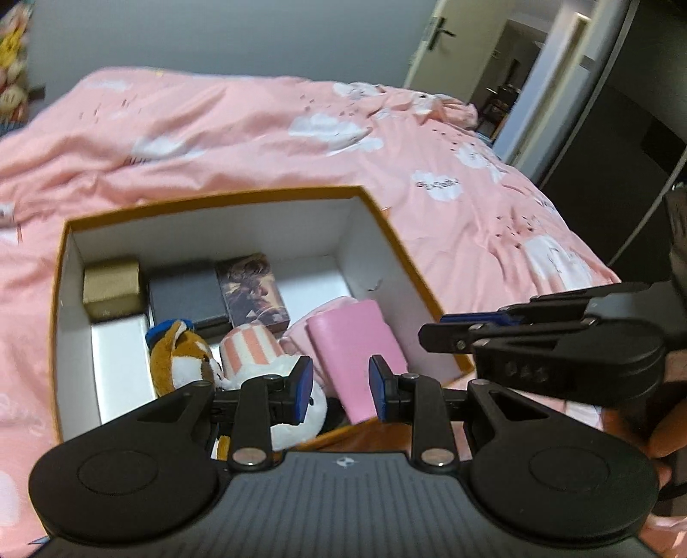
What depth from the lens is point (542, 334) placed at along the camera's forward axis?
0.389 ft

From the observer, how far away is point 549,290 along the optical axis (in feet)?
1.261

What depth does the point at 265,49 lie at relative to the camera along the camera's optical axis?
1428mm

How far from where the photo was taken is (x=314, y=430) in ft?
0.709

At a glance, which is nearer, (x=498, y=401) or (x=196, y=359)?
(x=498, y=401)

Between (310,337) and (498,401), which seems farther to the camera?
(310,337)

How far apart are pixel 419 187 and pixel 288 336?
47.1 cm

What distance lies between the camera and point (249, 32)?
1312 millimetres

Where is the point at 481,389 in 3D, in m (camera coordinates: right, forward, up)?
(0.042, 0.088, -0.032)

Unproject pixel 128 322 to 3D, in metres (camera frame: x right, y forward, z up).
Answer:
(-0.198, 0.245, -0.033)

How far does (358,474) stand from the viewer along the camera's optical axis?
0.182 feet

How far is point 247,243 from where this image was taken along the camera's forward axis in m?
0.322

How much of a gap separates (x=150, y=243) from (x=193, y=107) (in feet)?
1.174

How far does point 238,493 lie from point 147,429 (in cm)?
3.0

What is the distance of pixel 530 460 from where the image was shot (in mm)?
52

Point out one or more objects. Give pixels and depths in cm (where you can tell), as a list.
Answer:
- striped white plush (251, 352): 23.8 cm
- picture box (253, 290): 31.4 cm
- grey box (187, 296): 27.7 cm
- open door (438, 47): 153.8 cm
- dark wardrobe (623, 142)
- gold box (112, 288): 23.0 cm

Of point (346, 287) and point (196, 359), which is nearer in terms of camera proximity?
point (196, 359)

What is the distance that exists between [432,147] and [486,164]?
18.8 cm
